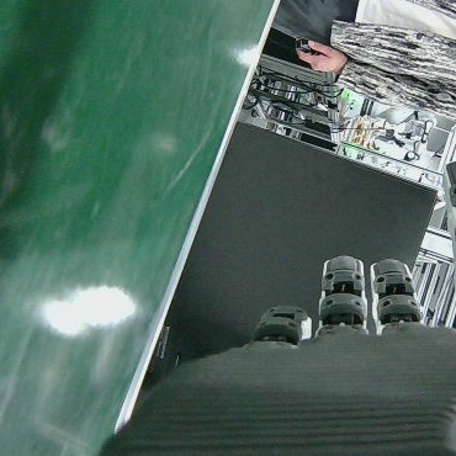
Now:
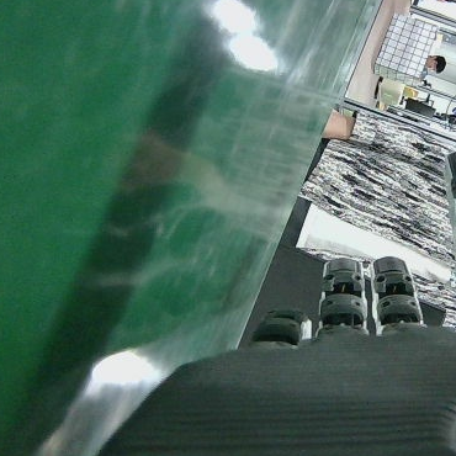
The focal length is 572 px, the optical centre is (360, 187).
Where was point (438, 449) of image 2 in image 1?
on the gripper
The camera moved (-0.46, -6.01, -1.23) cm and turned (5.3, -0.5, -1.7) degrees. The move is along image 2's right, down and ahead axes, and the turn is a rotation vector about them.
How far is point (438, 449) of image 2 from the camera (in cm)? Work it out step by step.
In image 1: it moves with the camera, so can't triangulate
Depth by eye: about 6.9 cm
